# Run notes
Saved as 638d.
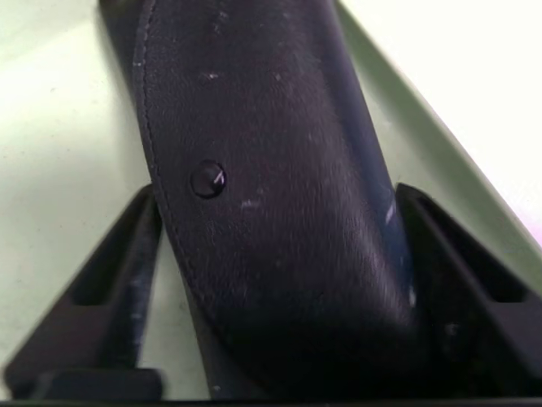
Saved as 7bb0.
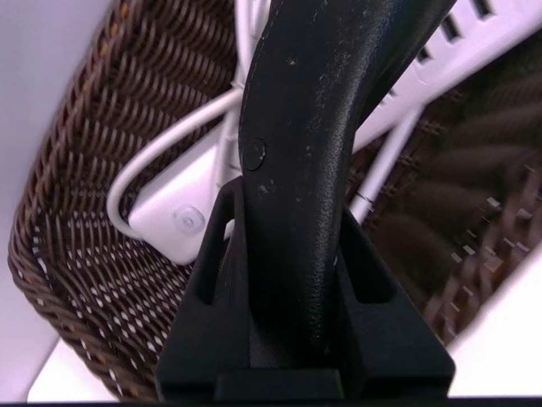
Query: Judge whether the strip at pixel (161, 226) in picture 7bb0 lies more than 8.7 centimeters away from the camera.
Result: yes
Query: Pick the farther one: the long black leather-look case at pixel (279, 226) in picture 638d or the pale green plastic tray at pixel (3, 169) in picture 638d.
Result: The farther one is the pale green plastic tray.
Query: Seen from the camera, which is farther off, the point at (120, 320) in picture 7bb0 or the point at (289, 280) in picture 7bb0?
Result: The point at (120, 320) in picture 7bb0 is more distant.
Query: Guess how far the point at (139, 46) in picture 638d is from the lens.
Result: Maybe 9.8 centimeters.
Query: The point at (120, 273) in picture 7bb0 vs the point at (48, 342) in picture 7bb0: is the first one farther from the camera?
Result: no
